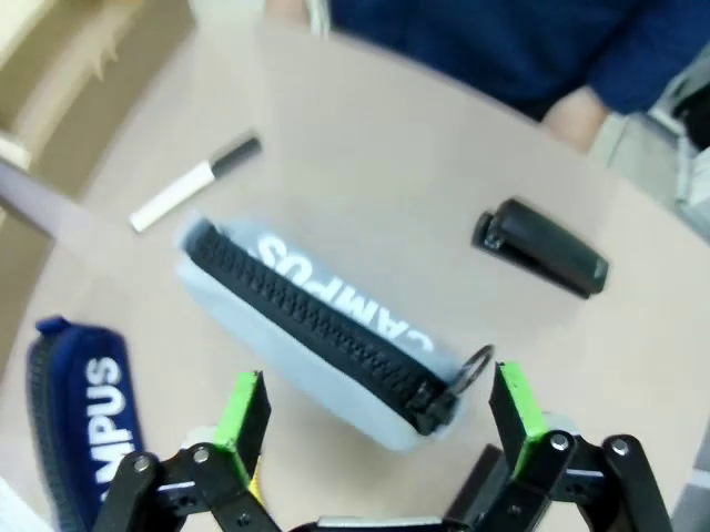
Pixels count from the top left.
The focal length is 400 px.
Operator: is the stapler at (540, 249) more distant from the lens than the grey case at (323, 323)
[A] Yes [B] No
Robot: A
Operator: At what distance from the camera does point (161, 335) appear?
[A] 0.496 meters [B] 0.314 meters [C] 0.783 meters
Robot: B
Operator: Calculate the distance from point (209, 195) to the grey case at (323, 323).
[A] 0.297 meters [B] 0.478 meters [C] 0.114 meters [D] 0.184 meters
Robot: D
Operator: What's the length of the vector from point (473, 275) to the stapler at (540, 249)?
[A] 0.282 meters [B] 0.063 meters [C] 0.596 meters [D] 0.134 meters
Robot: B
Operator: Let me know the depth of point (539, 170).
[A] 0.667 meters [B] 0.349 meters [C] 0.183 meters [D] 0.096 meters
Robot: B
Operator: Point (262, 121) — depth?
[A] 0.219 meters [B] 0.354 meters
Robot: B
